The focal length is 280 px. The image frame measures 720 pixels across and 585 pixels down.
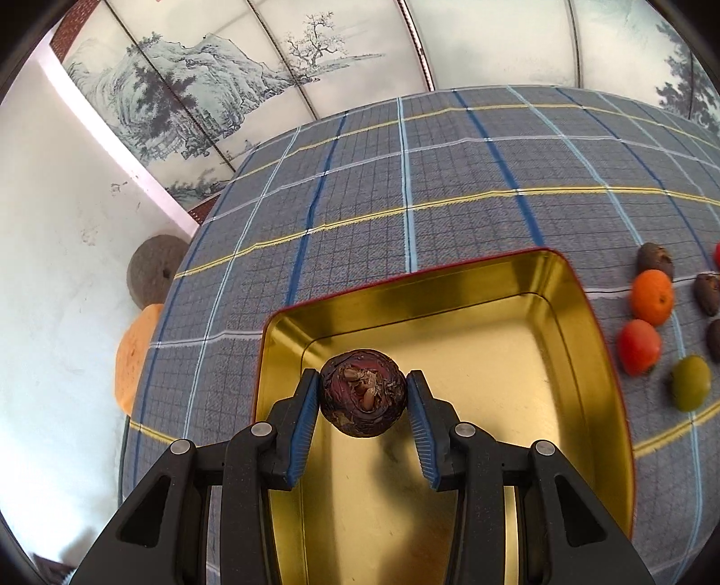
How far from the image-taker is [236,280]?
0.275 metres

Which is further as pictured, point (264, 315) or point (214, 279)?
point (214, 279)

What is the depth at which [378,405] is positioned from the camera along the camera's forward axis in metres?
0.103

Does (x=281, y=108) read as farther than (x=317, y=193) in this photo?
Yes

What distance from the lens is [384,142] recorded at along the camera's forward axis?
1.037ft

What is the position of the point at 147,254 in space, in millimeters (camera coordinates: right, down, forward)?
(-1107, -264, 1108)

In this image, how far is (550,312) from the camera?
141mm

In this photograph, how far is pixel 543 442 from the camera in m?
0.064

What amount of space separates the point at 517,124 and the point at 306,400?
0.381 meters

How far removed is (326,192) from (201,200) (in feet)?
4.493

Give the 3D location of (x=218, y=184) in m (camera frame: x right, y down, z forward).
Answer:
(-0.727, -0.615, 1.183)

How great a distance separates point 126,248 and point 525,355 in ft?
5.403

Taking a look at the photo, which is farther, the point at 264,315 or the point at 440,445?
the point at 264,315

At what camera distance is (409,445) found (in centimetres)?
14.3

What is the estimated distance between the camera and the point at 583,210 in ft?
0.559

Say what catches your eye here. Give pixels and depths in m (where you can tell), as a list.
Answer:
- green fruit (691,389)
- painted screen (315,68): 0.671 m
- red fruit (638,347)
- dark brown round fruit (363,393): 0.103 m
- gold tray (581,324): 0.106 m
- round stone (155,270): 1.153 m

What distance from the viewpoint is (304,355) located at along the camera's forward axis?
0.613 ft

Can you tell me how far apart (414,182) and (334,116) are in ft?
1.069
